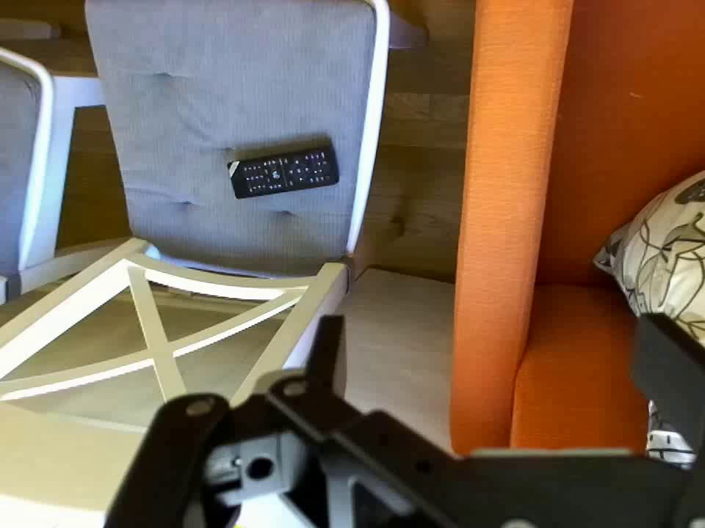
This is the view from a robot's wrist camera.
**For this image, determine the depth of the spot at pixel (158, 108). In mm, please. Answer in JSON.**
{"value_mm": 799}

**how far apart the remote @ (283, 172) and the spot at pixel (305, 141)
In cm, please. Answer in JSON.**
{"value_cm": 5.3}

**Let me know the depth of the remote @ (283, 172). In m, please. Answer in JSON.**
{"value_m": 0.764}

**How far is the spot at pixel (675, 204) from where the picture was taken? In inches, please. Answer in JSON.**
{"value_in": 22.6}

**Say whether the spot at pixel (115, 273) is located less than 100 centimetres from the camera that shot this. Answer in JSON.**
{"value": true}

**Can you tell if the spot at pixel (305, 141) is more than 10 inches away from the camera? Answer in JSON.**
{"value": true}

